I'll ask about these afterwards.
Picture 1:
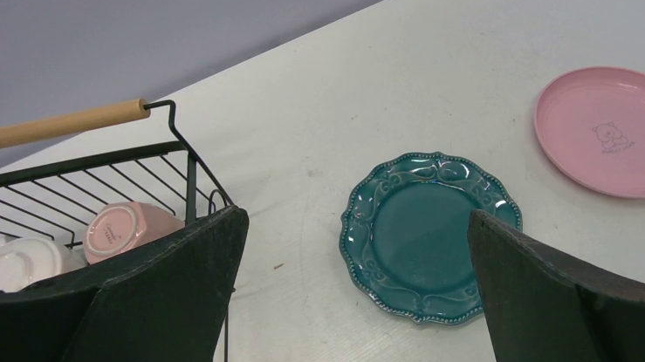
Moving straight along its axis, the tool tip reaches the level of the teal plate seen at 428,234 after 142 millimeters.
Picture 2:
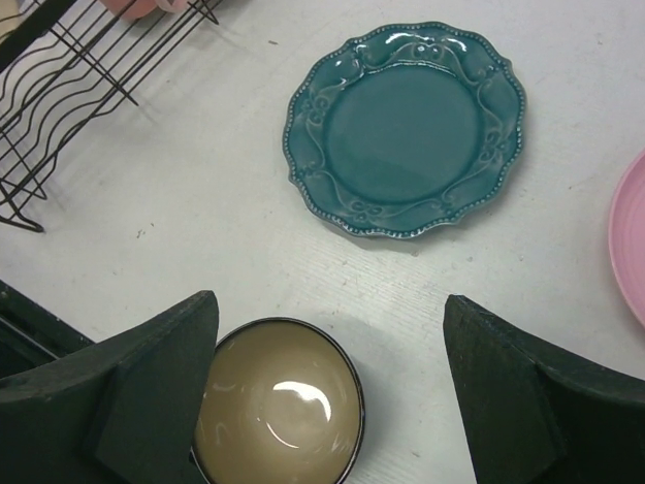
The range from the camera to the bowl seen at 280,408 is 344 millimeters.
